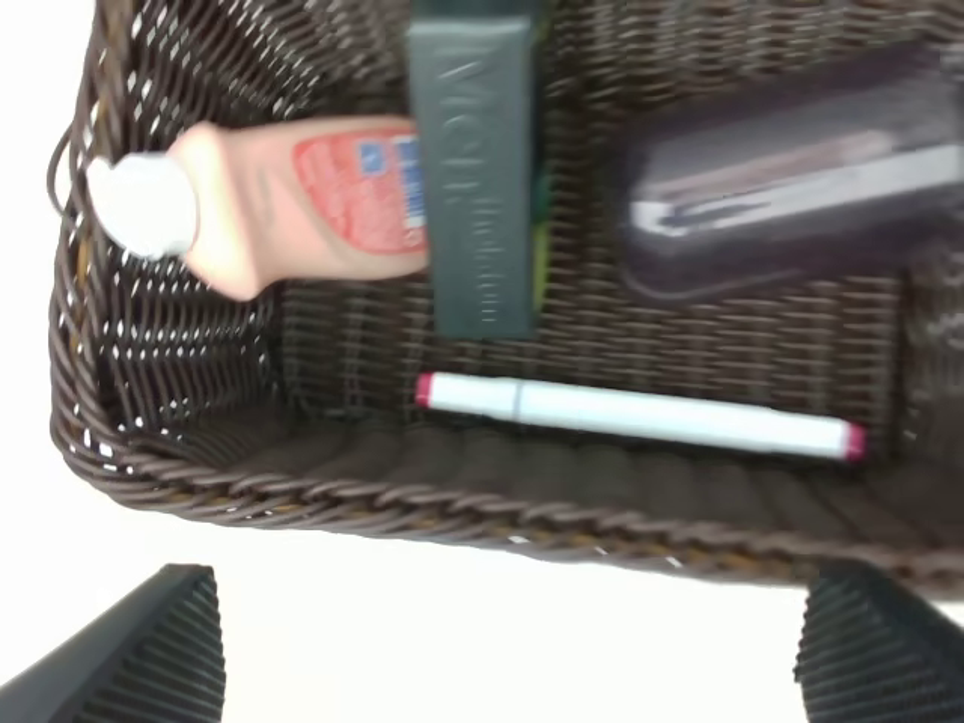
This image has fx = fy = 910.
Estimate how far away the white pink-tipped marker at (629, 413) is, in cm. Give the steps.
Real span ≈ 15.8 cm
Edge pixels: (418, 388), (865, 442)
Apparent span = √((865 − 418)² + (442 − 388)²) = 450 px
Depth = focal length × real span / apparent span = 910 × 15.8 / 450 = 32.0 cm
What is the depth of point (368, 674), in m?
0.35
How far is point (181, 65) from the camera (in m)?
0.30
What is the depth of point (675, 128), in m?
0.30
